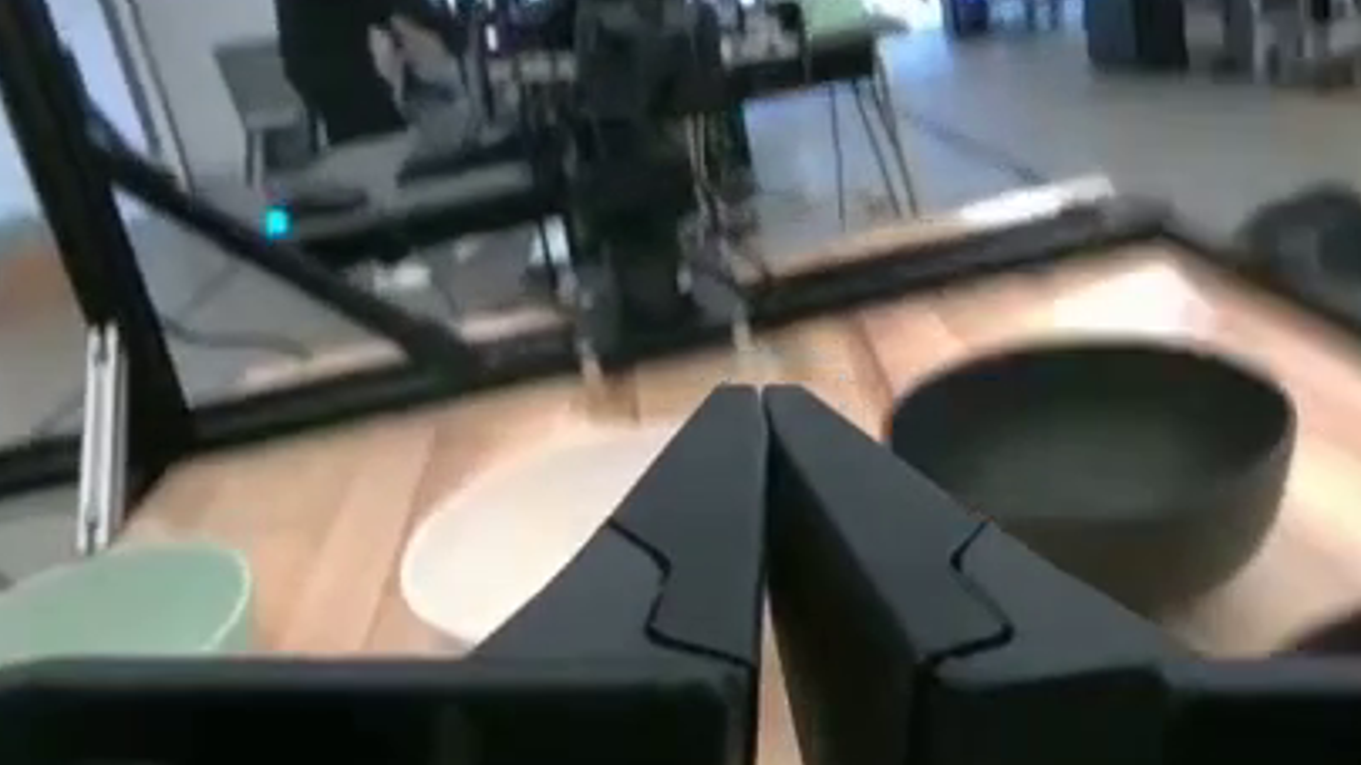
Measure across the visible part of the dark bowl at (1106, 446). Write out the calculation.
Actual size ~ 13.9 cm
Edges: (967, 363), (1266, 531)
Size in the image = sqrt((1266 - 967)**2 + (531 - 363)**2) = 343 px
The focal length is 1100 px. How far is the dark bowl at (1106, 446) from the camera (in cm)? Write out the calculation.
Depth = focal length * actual size / size in the image = 1100 * 13.9 / 343 = 44.6 cm
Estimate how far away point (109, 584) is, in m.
0.474
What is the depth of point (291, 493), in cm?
68.2
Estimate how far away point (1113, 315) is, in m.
0.681
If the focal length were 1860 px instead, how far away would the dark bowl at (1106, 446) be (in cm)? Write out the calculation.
Depth = focal length * actual size / size in the image = 1860 * 13.9 / 343 = 75.4 cm
